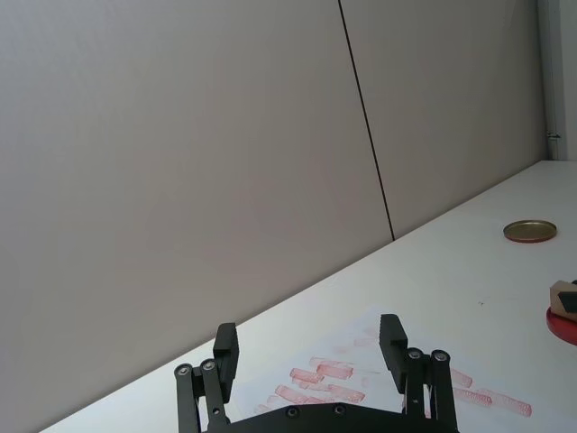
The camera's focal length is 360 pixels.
**Quick one: depth of pixel (252,167)?**
Roughly 46.5 cm.

**Pixel (22,91) — depth?**
I'd estimate 34.4 cm.

**Could you check which is nearer to the camera, pixel (506,44) or pixel (379,34)?**
I'd say pixel (379,34).

